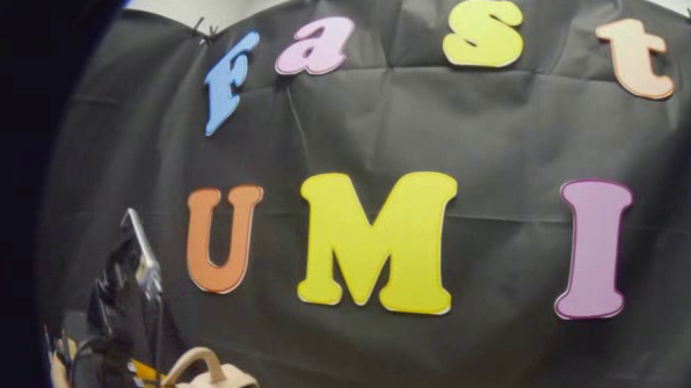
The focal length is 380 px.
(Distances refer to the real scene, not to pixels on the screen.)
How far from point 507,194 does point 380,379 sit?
1.688 feet

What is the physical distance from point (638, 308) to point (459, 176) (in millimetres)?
485

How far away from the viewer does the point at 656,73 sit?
654 mm

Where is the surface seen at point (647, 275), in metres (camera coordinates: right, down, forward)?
(0.599, 0.150, 0.571)

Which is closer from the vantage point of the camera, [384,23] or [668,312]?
[668,312]

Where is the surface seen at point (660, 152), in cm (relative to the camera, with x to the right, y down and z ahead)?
(62.4, -15.6, 60.1)

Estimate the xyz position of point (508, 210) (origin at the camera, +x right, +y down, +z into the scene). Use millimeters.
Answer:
(310, 27, 685)

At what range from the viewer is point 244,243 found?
924 millimetres

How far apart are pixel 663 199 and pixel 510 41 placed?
0.537 meters

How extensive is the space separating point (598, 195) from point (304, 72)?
77.9cm

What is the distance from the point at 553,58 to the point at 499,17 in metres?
0.189

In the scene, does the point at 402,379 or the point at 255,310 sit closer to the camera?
the point at 402,379

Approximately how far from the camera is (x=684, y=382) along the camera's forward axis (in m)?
0.468

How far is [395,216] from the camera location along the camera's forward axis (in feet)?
2.512

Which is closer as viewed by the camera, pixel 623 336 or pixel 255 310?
pixel 623 336

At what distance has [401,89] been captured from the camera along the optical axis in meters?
0.841

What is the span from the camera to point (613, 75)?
2.240ft

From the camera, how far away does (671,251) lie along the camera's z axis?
1.846 feet

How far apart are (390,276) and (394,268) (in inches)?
0.84

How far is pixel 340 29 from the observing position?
967 millimetres

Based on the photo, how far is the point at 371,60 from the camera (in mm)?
891
